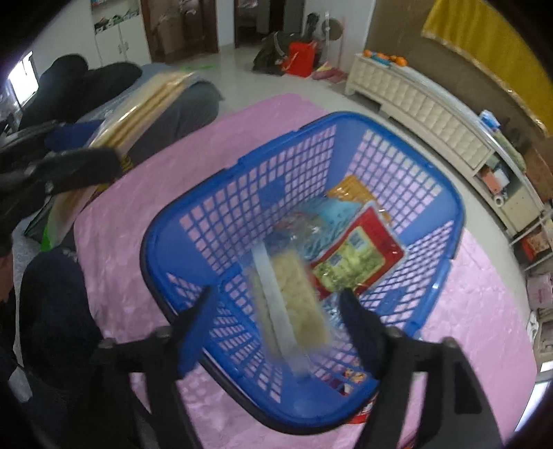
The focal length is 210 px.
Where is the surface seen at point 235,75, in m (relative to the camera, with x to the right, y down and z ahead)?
(-0.353, -1.341, 1.384)

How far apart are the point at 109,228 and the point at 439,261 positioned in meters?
0.397

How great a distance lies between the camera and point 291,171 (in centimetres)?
20.7

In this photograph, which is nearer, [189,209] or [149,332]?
[189,209]

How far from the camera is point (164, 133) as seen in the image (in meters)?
0.508

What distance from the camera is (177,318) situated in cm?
7.8

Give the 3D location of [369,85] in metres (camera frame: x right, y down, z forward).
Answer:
(0.630, -1.029, 1.083)

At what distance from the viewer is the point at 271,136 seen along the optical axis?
0.339 metres

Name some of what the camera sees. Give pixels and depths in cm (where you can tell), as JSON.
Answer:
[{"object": "blue basket", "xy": [194, 207], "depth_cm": 13.9}, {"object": "blurred packet", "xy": [294, 304]}]

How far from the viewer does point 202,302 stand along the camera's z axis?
9.1 centimetres

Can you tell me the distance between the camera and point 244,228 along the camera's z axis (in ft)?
0.690

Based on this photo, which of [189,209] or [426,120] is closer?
[189,209]

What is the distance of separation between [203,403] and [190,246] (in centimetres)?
17.2

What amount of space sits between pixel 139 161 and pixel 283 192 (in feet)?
1.722

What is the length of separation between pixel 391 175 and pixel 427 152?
4.142 ft

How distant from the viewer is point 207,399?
6.51 inches

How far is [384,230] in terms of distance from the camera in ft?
0.604

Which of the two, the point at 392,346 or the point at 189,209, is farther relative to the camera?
the point at 189,209
